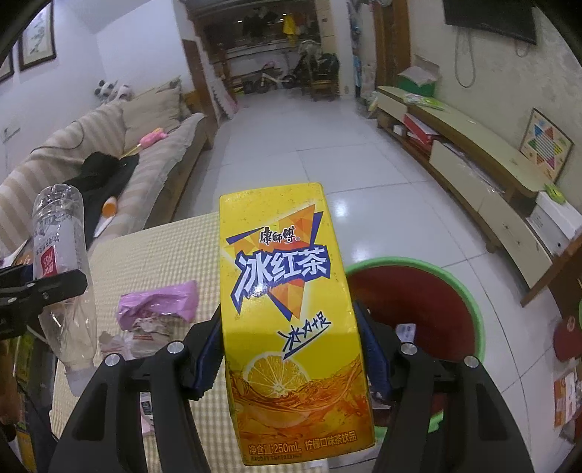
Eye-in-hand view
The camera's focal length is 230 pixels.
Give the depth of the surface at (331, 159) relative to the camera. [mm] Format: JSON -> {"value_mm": 1479}
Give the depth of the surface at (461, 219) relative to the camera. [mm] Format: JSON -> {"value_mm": 962}
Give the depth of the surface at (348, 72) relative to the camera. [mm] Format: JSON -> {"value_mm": 2427}
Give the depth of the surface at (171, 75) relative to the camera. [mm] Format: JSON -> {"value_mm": 1435}
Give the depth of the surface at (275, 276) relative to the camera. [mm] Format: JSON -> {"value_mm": 99}
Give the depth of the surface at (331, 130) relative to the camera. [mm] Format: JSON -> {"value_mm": 1860}
